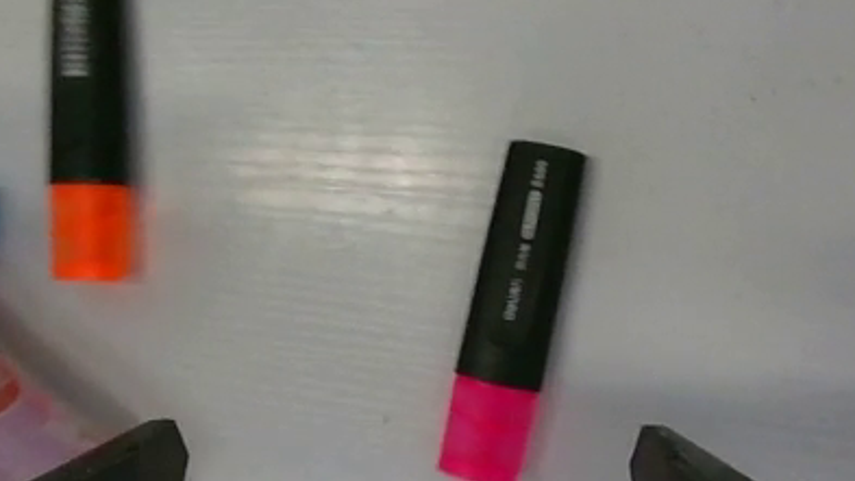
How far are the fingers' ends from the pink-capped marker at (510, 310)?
about 11.2 cm
